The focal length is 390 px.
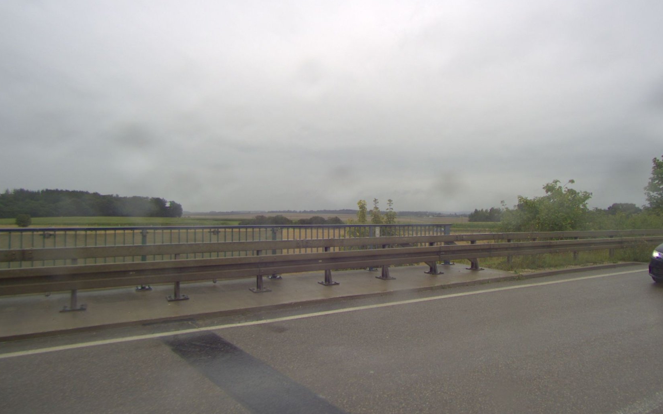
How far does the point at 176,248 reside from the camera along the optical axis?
19.6 feet

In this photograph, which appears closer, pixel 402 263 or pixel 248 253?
pixel 248 253

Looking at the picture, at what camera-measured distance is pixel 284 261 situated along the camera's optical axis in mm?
6677

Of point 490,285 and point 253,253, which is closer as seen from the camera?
point 253,253

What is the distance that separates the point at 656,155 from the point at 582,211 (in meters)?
12.0

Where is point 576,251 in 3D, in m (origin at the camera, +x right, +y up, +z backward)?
(8.49, -1.49, -13.66)

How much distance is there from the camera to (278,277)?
7548 mm

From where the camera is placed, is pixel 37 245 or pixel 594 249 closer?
pixel 37 245

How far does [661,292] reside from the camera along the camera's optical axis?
7494mm

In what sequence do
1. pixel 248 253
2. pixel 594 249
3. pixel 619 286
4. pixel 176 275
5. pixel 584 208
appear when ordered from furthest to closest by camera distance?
pixel 584 208 > pixel 594 249 > pixel 619 286 > pixel 248 253 > pixel 176 275

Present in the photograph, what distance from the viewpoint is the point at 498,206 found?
19.6m

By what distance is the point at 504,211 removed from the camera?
19.0 metres

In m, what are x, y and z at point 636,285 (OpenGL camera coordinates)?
(6.29, -1.56, -8.15)

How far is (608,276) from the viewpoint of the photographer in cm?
899

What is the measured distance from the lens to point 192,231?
22.8ft

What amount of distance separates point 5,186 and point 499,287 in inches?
293

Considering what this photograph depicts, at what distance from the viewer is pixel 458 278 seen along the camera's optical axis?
781 centimetres

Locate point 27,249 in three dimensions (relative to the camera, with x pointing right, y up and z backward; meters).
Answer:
(-1.42, -0.19, -1.84)

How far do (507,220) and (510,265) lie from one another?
9.75 metres

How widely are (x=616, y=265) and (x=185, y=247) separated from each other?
1096 cm

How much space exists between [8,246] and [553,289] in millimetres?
8140

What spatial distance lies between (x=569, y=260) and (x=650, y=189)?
18.7 meters

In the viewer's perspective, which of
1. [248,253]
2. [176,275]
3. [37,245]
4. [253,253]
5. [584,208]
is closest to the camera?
[37,245]
